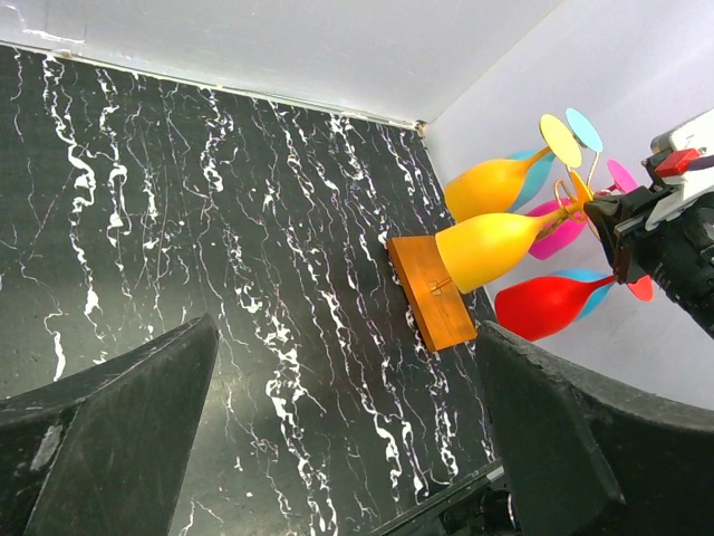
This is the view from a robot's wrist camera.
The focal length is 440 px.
Is it point column 353, row 57 or point column 132, row 210 that's farther from the camera? Answer in a sentence. Answer: Between point column 353, row 57 and point column 132, row 210, the greater distance from the camera belongs to point column 353, row 57.
If you stretched a string from point column 474, row 343 straight to point column 104, row 73, how long would it be (cm)? Answer in a sentence. Answer: Point column 474, row 343 and point column 104, row 73 are 74.4 centimetres apart.
From the camera, how far is point column 104, row 73 (cm)? Answer in a sentence. Answer: Point column 104, row 73 lies at roughly 61.0 centimetres from the camera.
What's the camera depth reading for point column 161, row 83 (cm)? Answer in a sentence. Answer: Point column 161, row 83 appears at a camera distance of 66.0 centimetres.
Depth comparison between point column 474, row 343 and point column 434, row 503: which is farther? Answer in a sentence. Answer: Of point column 474, row 343 and point column 434, row 503, the more remote from the camera is point column 474, row 343.
how far point column 132, row 210 from point column 434, row 503
Give it in cm. Answer in a sentence. Answer: A string stretched from point column 132, row 210 to point column 434, row 503 would measure 56.9 centimetres.
